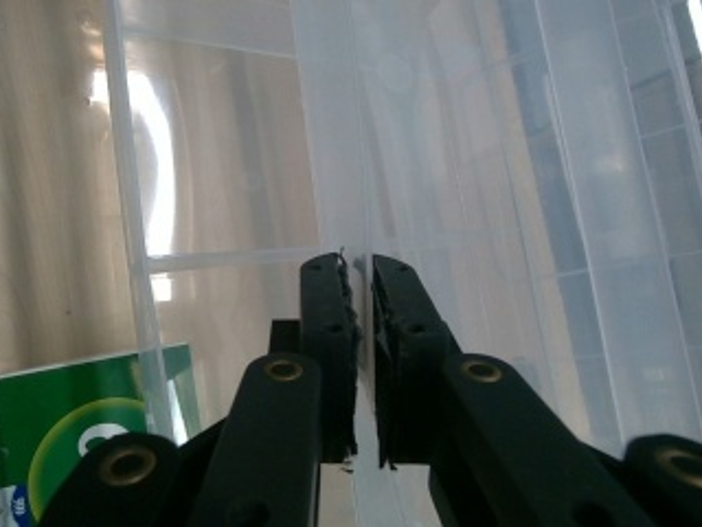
### How far from the camera would you say the green carton at column 66, row 429 is? Use a full sentence.
Looking through the camera, the green carton at column 66, row 429 is about 16.4 cm away.

### From where this photo was taken, how far away is pixel column 488, row 455? Use a full sentence.
Seen from the camera, pixel column 488, row 455 lies at a depth of 5.9 cm.

### If I'm looking through this camera, how far away is pixel column 34, row 104? Use a full sentence.
Pixel column 34, row 104 lies at roughly 24.6 cm from the camera.

### Tell me the distance from the viewpoint to pixel column 102, row 113. Use a full sentence.
Pixel column 102, row 113 has a depth from the camera of 26.6 cm.

